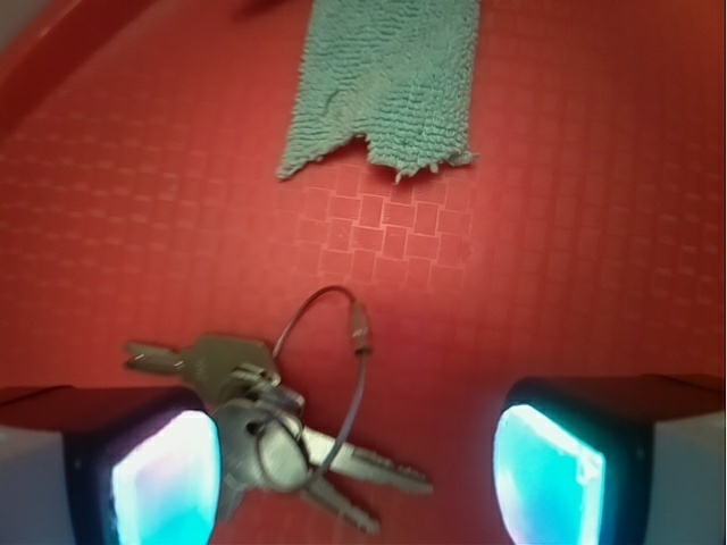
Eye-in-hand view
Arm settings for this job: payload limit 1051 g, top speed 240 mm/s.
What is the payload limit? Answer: The payload limit is 1051 g.
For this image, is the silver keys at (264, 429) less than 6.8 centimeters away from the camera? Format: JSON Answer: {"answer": false}
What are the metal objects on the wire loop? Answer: They are a bunch of keys.
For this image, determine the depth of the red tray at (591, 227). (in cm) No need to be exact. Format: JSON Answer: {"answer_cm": 11}
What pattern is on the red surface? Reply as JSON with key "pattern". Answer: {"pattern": "woven basket-like"}
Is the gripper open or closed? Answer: It is open.
